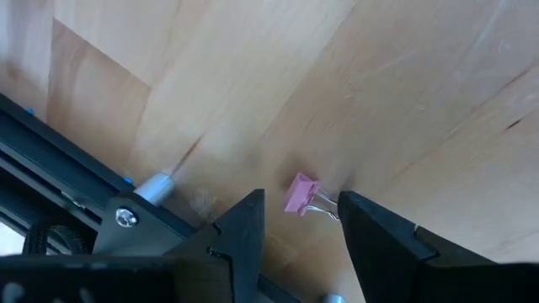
Q: can u tell if the black frame rail at pixel x=66, y=156 is left or right of gripper
A: left
Q: How do I get my jaws over to the small pink binder clip at pixel x=300, y=195? Need all three directions. In centimeters, please. Leave out the unit. Use signs: + is left and up and forward.
A: -0.1, 0.5, -0.4
Q: Work out how far the black frame rail at pixel x=66, y=156 is from the camera's viewpoint. In centimeters, please. Leave out the unit.
A: 12.5
Q: Vertical misalignment, gripper frame, to the black frame rail at pixel x=66, y=156: how much and which way (centimeters)? Leave out the unit. Count up as positive.
A: 1.2
